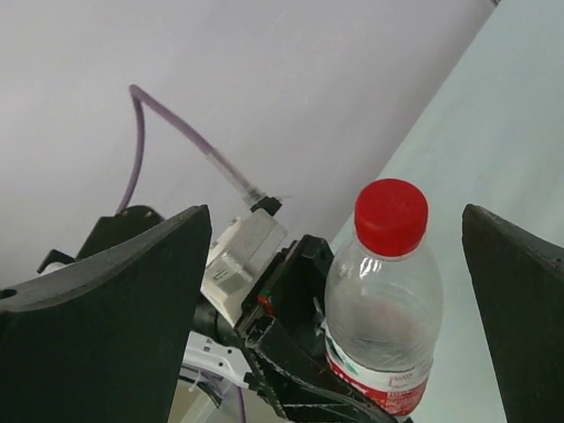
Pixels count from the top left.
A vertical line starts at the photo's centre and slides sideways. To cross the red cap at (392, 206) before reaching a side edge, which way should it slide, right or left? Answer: right
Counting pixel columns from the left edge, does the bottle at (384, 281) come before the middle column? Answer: no
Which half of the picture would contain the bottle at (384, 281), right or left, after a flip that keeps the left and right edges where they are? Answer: right
